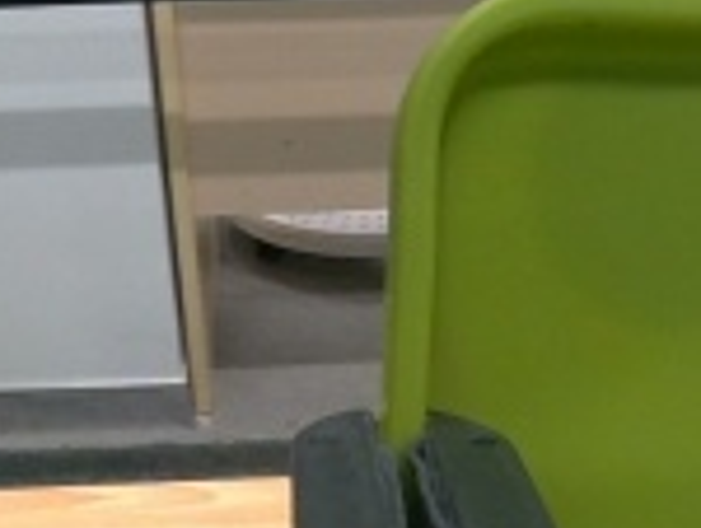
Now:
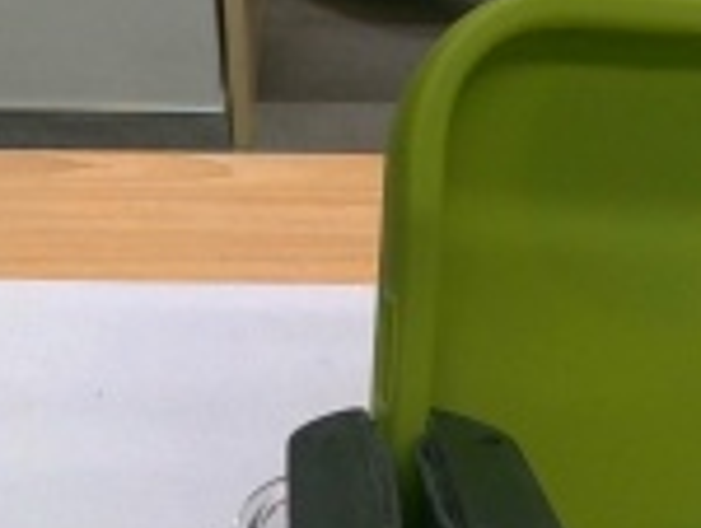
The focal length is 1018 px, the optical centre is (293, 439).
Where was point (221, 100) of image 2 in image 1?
[183, 372]
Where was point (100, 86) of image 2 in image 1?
[73, 366]
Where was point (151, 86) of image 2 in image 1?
[120, 364]
